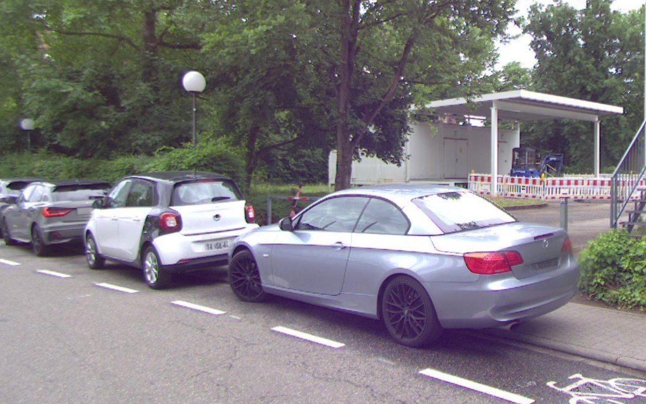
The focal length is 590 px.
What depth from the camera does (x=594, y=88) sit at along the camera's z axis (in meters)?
37.7

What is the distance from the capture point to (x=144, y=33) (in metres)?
21.9

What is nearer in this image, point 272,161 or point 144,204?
point 144,204

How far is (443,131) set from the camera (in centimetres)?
3292

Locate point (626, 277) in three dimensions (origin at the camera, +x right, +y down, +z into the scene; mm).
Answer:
(3548, 865, 6583)

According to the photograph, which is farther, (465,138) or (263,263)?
(465,138)

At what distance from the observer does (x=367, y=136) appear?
1843 centimetres

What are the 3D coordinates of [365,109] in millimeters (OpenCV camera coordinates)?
(1230, -2541, 16855)

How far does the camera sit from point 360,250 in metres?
5.77

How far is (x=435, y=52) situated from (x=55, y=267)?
40.1ft

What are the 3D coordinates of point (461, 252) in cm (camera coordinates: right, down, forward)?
(115, 40, 484)

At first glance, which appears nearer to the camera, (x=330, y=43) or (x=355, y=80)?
(x=330, y=43)

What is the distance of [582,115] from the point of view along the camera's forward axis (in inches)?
1456

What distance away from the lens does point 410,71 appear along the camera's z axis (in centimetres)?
1633

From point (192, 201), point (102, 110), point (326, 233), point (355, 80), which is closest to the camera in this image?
point (326, 233)

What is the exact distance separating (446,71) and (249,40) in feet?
24.1

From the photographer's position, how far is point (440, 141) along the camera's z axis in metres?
32.7

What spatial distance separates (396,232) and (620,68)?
36.6m

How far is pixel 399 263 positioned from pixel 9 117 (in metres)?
29.8

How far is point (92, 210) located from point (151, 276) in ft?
8.05

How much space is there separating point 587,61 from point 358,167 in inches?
721

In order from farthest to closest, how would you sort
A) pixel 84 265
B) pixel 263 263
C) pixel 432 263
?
1. pixel 84 265
2. pixel 263 263
3. pixel 432 263

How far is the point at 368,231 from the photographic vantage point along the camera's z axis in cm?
580
